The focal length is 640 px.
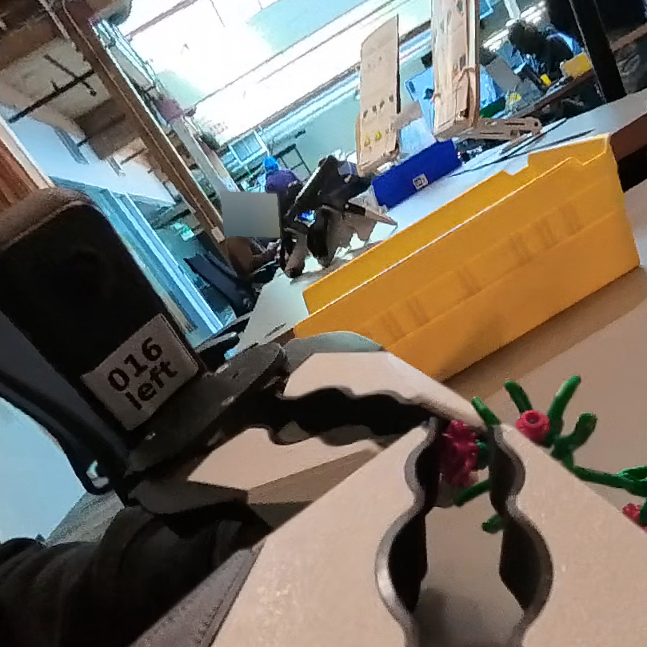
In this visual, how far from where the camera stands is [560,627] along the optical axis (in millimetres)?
70

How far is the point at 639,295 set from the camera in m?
0.459

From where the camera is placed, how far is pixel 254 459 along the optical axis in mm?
202

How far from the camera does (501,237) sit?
50.7cm

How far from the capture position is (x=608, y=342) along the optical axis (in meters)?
0.415
